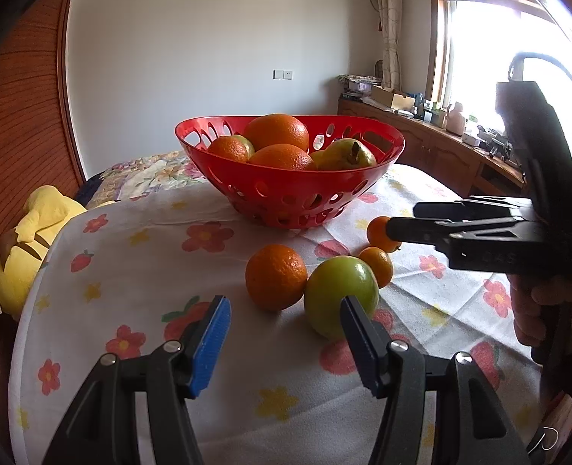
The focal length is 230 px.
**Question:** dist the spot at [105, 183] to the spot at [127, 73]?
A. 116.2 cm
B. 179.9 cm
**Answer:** A

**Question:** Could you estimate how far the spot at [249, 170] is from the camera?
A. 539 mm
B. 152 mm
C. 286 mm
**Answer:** B

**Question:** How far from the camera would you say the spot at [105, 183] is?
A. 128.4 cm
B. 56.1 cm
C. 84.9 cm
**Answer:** C

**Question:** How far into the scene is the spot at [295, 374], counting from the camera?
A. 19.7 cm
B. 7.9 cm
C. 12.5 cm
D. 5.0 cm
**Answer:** C

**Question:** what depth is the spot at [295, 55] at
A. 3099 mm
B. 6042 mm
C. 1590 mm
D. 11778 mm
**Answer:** C

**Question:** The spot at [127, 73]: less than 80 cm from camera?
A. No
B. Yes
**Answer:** A

